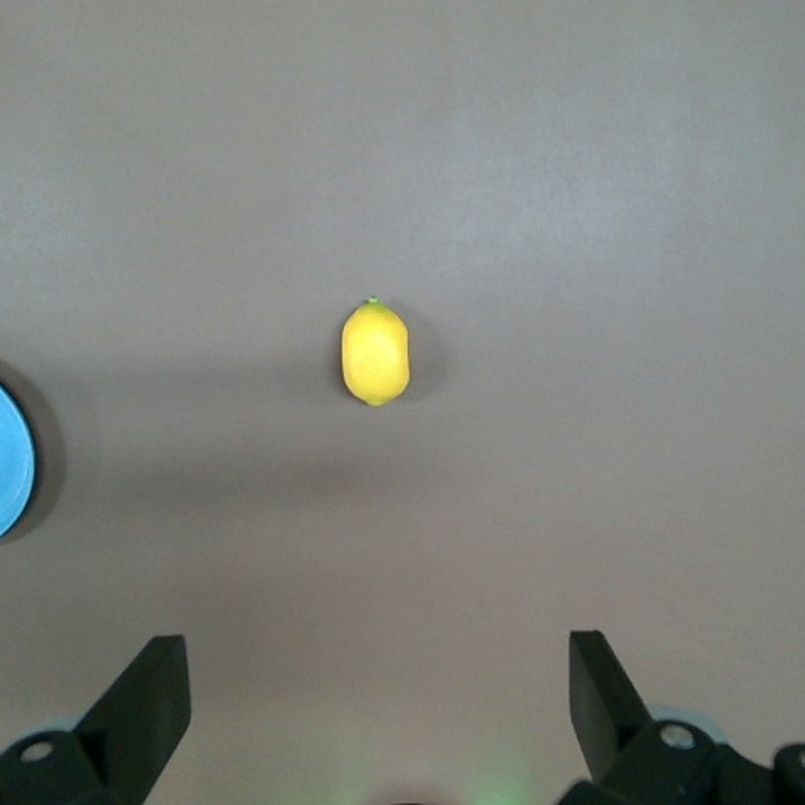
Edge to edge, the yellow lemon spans 5 cm.
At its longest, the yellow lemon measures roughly 9 cm.
